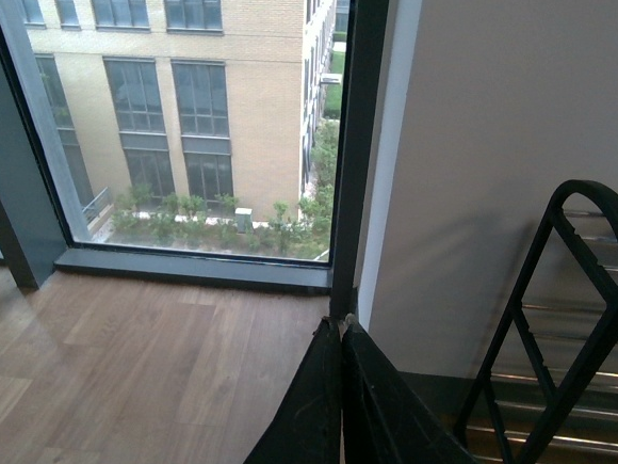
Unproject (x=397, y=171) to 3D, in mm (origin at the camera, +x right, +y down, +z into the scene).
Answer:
(114, -78, 551)

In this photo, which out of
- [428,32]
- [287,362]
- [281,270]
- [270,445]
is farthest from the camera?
[281,270]

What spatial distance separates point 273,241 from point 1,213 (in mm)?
653

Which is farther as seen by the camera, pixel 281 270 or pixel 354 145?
pixel 281 270

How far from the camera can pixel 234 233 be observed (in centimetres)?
113.1

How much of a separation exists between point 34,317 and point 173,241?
37.7cm

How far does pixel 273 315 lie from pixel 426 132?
26.13 inches

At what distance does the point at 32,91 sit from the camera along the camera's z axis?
95.5 centimetres

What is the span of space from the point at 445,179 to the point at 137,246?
0.931m

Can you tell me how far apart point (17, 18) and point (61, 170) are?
0.355m

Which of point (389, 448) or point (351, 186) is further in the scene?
point (351, 186)

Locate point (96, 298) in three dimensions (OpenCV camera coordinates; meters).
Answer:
(-0.540, 0.168, 1.059)

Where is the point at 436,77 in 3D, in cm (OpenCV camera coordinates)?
(14.3, -17.4, 48.3)

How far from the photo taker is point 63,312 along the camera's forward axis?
1006 mm

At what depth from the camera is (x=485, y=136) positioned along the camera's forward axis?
51.2 cm

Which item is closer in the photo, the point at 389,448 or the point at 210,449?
the point at 389,448

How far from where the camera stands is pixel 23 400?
793 millimetres

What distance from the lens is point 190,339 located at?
0.956 meters

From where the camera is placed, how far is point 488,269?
0.617 metres

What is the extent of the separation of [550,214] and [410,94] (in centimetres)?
21.8

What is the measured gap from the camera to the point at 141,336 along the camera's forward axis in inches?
37.63

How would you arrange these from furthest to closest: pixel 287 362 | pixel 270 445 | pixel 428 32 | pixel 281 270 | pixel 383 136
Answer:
pixel 281 270, pixel 287 362, pixel 383 136, pixel 428 32, pixel 270 445

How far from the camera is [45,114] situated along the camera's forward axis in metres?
1.004
